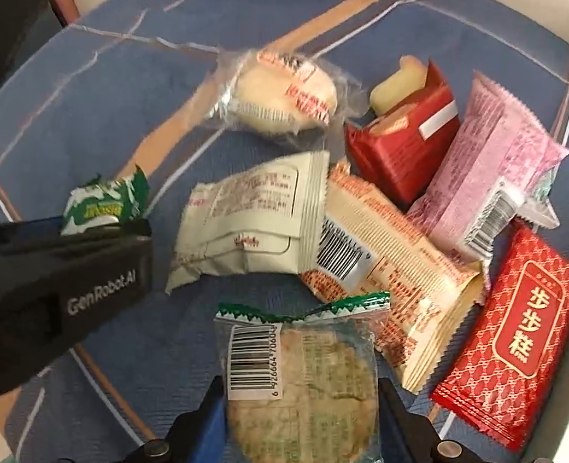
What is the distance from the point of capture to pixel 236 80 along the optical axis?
0.560ft

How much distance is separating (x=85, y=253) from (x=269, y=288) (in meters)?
0.100

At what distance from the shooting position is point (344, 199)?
141 millimetres

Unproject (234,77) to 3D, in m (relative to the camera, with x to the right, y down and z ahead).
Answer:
(-0.028, -0.086, 0.171)

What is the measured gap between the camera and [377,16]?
0.899ft

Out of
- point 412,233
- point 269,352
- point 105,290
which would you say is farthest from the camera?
point 412,233

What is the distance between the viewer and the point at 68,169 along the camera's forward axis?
0.219 meters

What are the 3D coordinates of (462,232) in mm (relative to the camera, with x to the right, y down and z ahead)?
(80, -2, 137)

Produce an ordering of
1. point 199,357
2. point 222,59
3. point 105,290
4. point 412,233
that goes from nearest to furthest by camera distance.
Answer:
point 105,290
point 412,233
point 199,357
point 222,59

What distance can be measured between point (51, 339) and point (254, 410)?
2.55 inches

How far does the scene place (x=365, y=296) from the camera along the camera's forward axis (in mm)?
110

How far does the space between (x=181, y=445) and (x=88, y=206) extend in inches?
5.22

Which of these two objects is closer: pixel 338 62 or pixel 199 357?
pixel 199 357

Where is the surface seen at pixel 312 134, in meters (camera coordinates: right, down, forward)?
(0.014, -0.050, 0.169)

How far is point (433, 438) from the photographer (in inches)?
2.75

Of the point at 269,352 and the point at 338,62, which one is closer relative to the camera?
the point at 269,352

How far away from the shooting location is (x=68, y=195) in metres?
0.207

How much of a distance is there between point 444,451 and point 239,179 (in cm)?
14.1

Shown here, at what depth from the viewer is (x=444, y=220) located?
0.141m

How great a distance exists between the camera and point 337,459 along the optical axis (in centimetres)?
8.4

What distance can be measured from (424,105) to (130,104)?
0.215 metres

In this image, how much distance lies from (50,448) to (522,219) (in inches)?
12.45

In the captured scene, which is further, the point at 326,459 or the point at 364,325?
the point at 364,325
